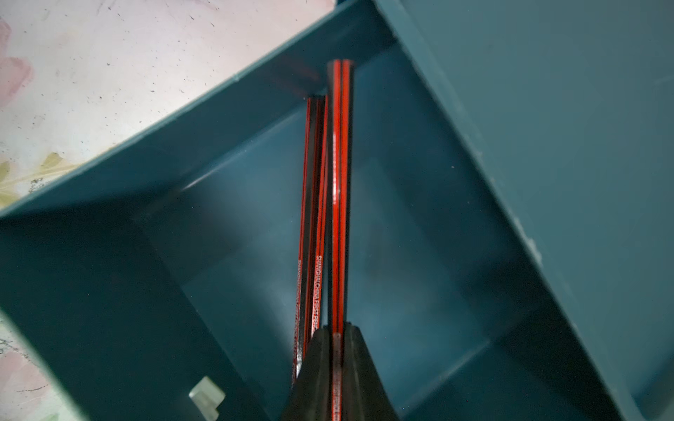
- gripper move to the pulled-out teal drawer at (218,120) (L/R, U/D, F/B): Left by 5 cm, up by 7 cm and forward by 4 cm.
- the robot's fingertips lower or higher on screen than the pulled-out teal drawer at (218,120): Lower.
